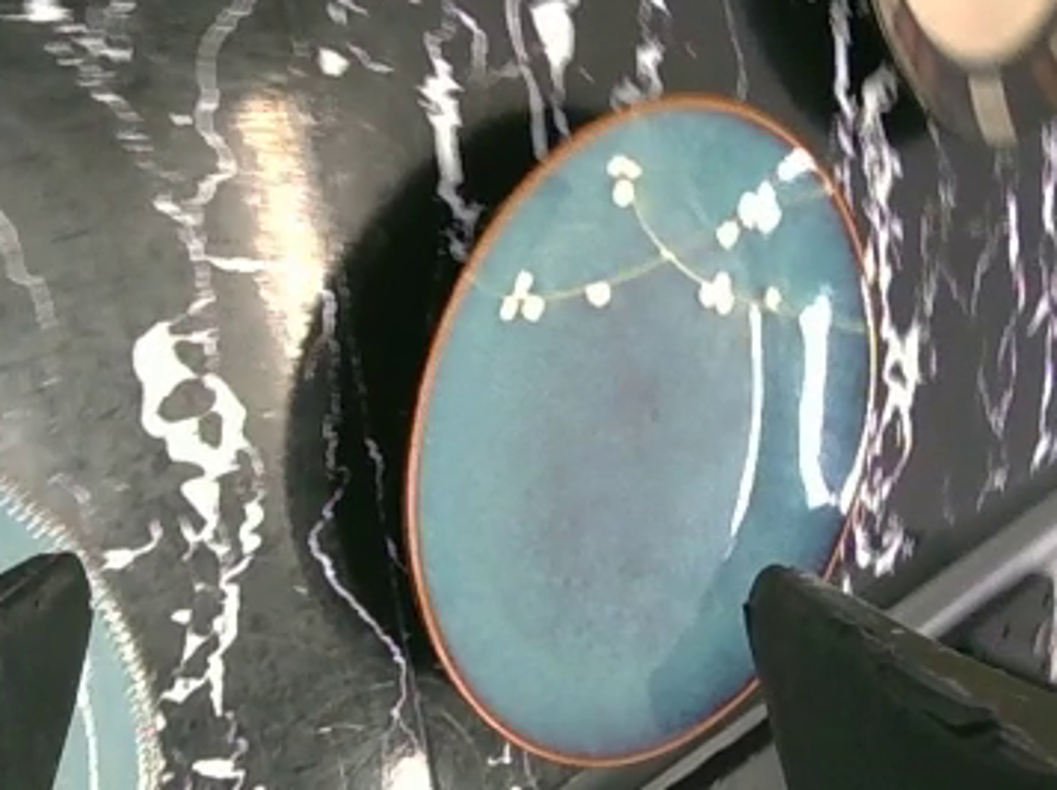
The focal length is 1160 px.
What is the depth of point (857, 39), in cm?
43.7
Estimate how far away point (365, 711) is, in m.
0.352
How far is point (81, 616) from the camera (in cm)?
14.7
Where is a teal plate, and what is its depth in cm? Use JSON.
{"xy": [643, 406], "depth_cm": 38.9}
